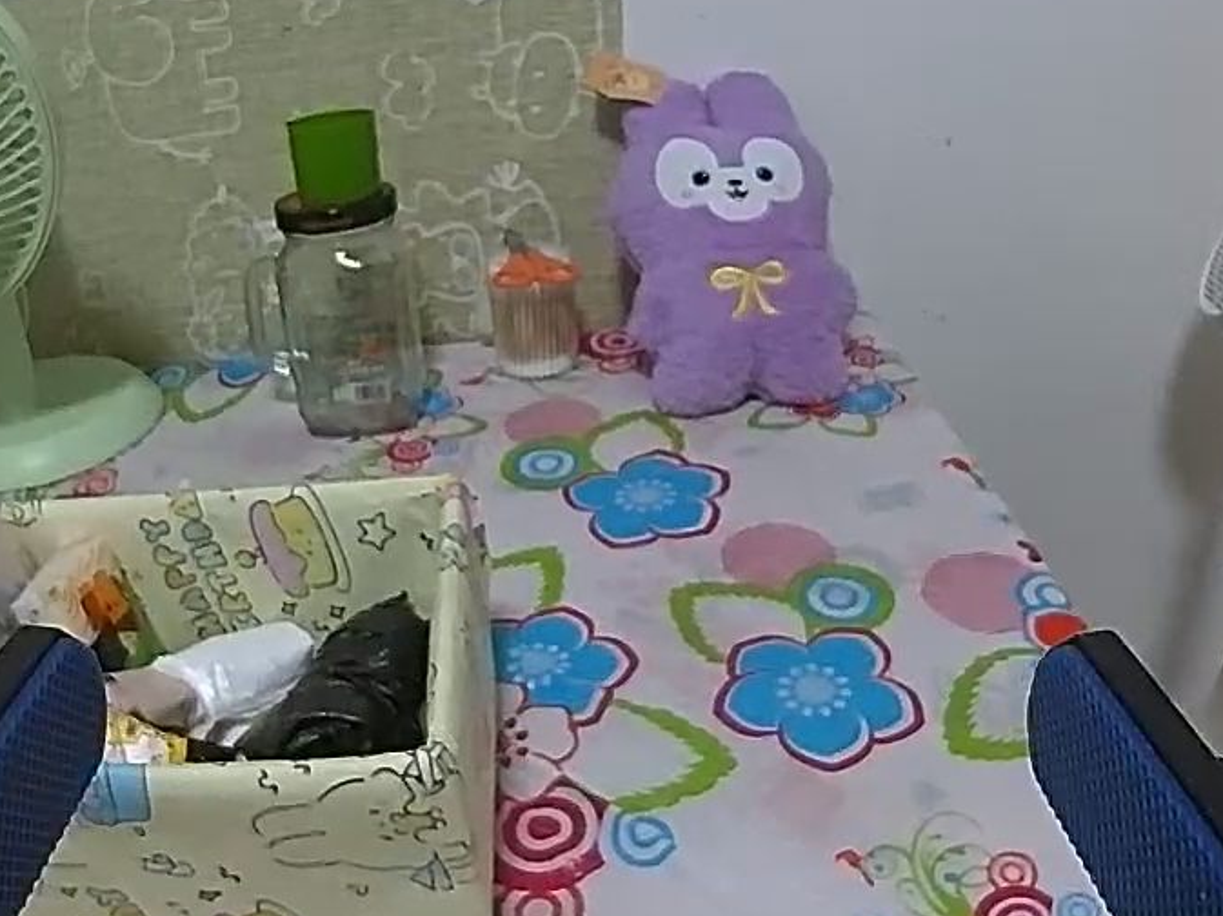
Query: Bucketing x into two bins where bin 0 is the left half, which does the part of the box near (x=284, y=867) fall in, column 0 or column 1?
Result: column 0
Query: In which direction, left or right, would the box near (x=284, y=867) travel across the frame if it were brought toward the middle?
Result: right
